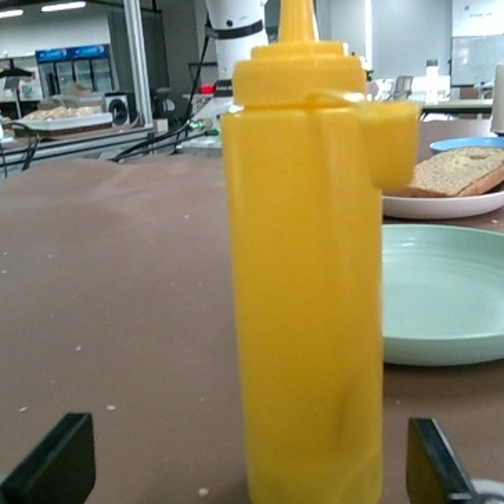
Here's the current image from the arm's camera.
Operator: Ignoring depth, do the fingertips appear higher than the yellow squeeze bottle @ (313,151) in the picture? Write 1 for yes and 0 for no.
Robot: 0
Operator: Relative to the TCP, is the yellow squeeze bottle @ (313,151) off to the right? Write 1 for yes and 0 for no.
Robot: 1
